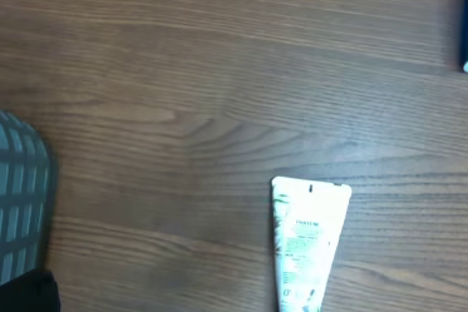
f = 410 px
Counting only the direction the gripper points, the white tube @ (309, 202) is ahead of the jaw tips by 25.9 cm.
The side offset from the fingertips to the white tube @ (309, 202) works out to 4.2 cm to the right.
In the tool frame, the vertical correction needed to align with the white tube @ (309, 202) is 14.7 cm down.
